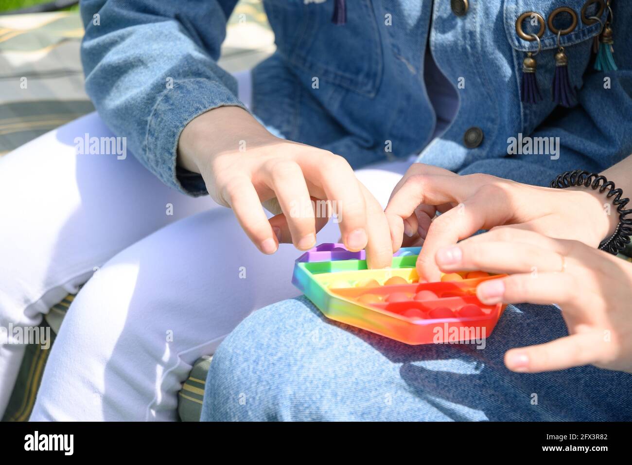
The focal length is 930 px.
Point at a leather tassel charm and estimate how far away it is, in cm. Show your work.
Location: (562, 81)
Edge pixels: (558, 47), (566, 106)
Apparent span = sqrt((566 - 558)^2 + (106 - 47)^2) = 60 px
True span: about 3.9 cm
Distance = focal length * true span / apparent span = 930 * 3.9 / 60 = 60.5 cm
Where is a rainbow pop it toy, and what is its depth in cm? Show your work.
Location: (394, 296)
Edge pixels: (294, 272), (497, 319)
Apparent span = sqrt((497 - 294)^2 + (319 - 272)^2) = 208 px
True span: about 11.3 cm
Distance = focal length * true span / apparent span = 930 * 11.3 / 208 = 50.5 cm
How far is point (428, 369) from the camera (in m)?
0.496
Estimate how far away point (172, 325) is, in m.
0.619
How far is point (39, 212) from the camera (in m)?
0.682
